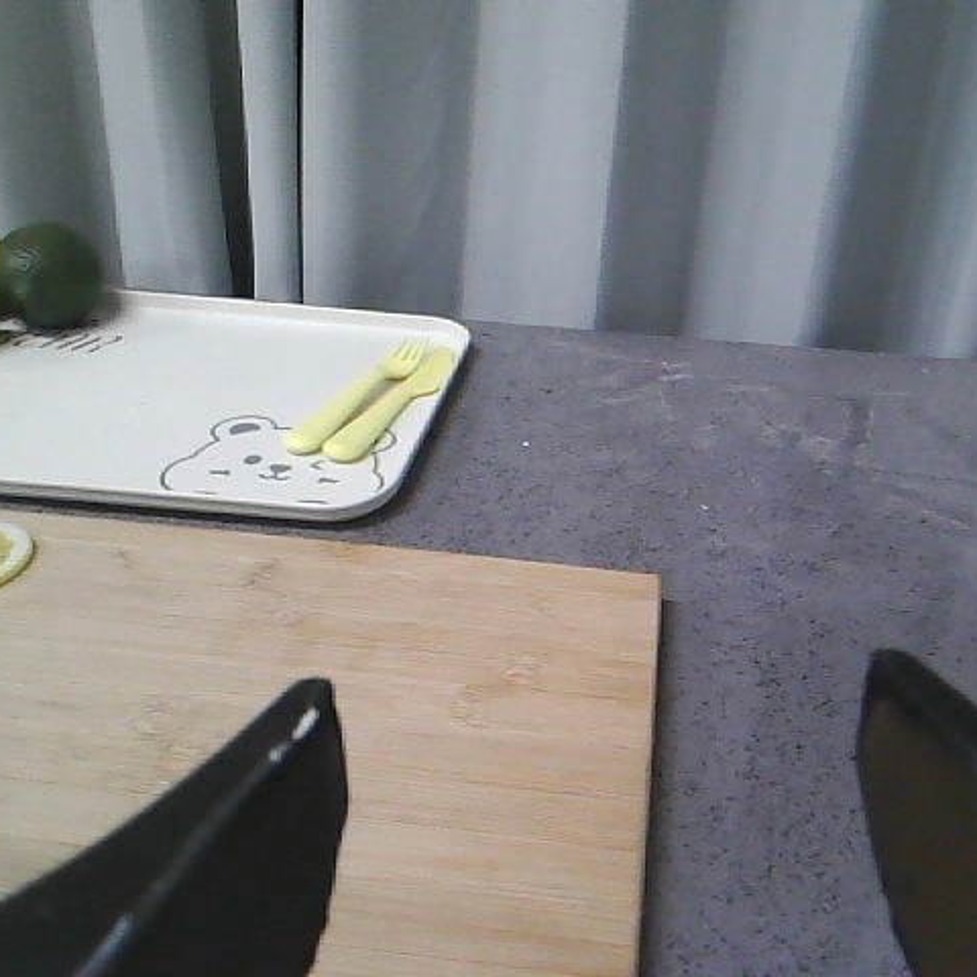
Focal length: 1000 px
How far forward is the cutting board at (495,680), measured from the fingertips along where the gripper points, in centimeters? About 23.2 cm.
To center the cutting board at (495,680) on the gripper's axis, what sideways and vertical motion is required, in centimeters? 4.1 cm to the left, 14.1 cm down.
